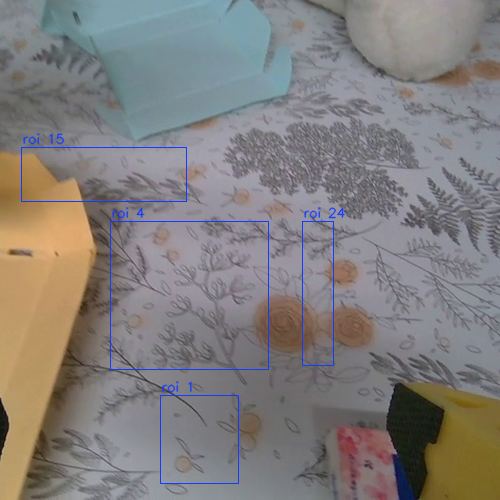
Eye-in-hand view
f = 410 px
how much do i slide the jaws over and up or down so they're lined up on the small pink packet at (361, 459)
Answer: Right 8.2 cm / down 10.4 cm.
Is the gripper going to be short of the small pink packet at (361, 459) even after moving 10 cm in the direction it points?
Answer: No.
